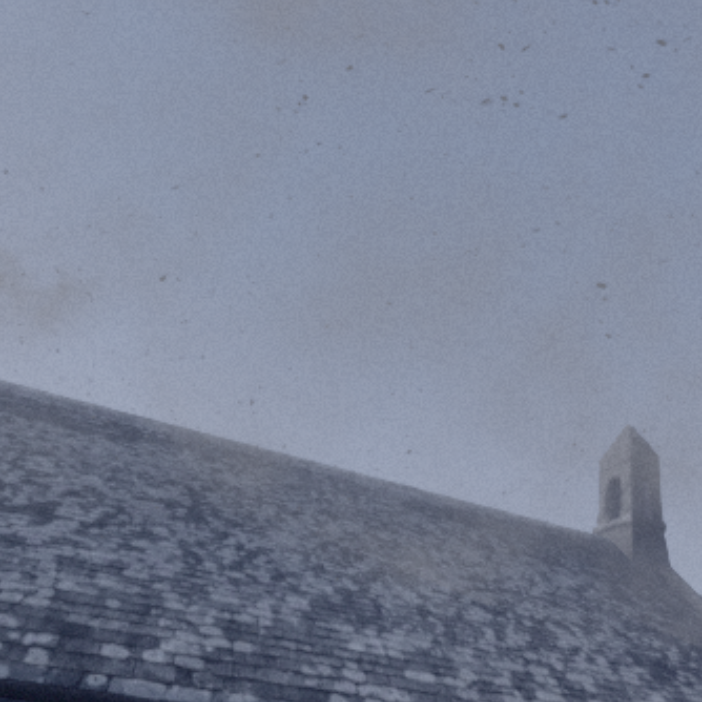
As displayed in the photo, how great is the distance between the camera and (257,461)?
1707 cm

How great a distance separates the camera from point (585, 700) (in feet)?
36.9

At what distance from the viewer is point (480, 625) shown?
496 inches

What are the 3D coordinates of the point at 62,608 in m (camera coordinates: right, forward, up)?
(-4.04, 9.71, -3.74)

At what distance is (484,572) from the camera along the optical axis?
14764 millimetres

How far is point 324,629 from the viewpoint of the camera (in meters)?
11.0

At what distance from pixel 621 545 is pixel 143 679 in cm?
1505

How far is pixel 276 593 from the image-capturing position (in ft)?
38.0

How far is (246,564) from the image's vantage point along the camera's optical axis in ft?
39.9

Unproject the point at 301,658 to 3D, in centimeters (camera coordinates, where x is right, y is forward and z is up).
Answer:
(-74, 1014, -486)

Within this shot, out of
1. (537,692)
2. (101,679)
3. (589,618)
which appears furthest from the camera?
(589,618)

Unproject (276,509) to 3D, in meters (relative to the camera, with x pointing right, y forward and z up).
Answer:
(-1.57, 14.73, -3.60)

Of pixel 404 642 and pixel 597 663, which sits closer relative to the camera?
pixel 404 642

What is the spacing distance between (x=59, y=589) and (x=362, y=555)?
5869mm

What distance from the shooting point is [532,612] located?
13.7 meters

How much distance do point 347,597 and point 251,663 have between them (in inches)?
109

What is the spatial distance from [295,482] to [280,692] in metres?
7.40

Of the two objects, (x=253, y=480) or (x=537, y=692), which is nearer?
(x=537, y=692)

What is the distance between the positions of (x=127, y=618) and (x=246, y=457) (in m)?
7.32

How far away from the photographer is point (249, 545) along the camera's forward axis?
12.8 metres

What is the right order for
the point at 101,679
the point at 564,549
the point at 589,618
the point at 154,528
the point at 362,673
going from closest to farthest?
the point at 101,679 < the point at 362,673 < the point at 154,528 < the point at 589,618 < the point at 564,549

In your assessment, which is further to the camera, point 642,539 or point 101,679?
point 642,539

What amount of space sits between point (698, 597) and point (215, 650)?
1383 centimetres
